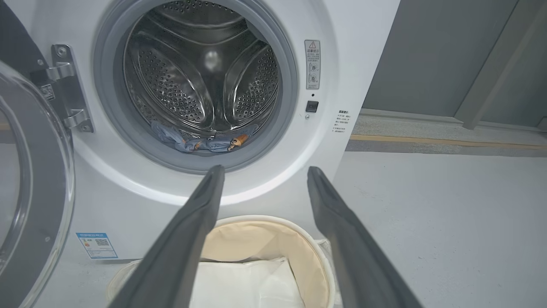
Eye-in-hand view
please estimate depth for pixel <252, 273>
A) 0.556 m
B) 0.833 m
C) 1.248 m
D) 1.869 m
A
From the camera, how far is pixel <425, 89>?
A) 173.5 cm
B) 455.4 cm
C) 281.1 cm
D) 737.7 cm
A
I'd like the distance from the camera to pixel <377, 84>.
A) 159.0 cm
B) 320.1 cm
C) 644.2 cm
A
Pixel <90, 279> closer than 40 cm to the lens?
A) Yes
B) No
B
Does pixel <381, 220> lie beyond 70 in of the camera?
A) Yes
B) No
B
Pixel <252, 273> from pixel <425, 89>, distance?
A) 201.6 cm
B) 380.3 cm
A
